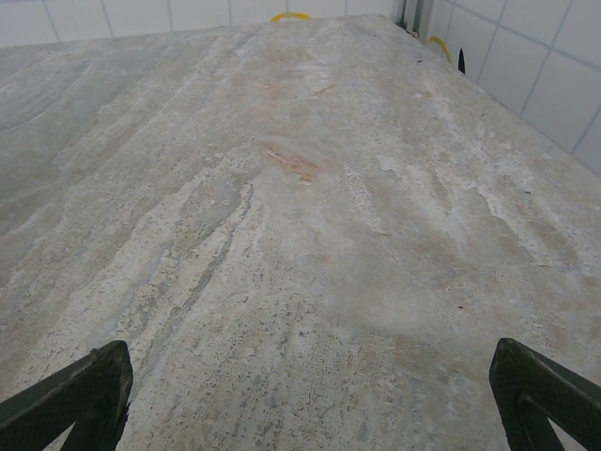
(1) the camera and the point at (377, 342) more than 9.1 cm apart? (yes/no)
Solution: Yes.
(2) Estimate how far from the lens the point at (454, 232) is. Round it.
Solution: About 19 cm.
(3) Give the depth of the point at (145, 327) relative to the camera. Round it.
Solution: About 16 cm.
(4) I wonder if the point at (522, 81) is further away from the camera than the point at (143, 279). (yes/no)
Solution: Yes.
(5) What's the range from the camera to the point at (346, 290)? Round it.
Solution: About 17 cm.
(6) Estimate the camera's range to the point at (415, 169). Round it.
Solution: About 23 cm.
